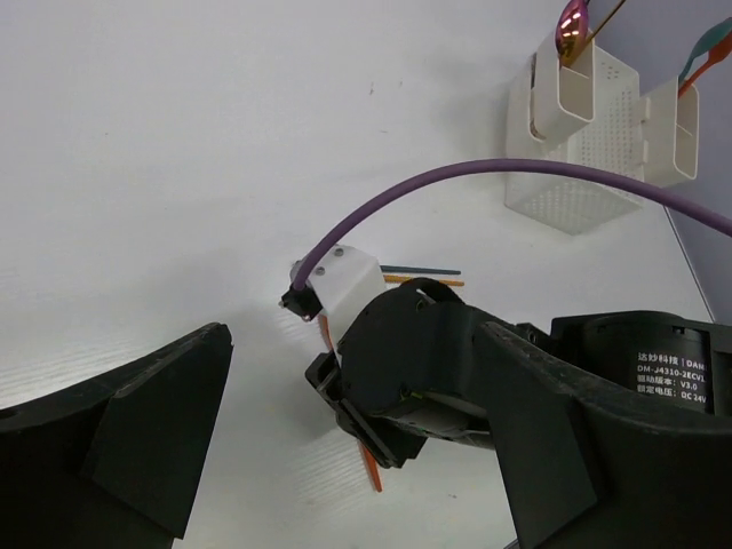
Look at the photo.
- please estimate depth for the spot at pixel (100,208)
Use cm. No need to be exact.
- 37 centimetres from the camera.
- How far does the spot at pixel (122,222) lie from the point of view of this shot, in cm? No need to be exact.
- Close to 37 centimetres.
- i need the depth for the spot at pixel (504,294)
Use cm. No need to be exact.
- Looks like 52 centimetres.
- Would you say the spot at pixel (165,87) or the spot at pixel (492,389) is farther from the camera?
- The spot at pixel (165,87).
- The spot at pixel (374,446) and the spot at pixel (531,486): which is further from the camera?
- I think the spot at pixel (374,446).
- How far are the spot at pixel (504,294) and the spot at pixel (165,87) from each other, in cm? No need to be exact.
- About 41 centimetres apart.
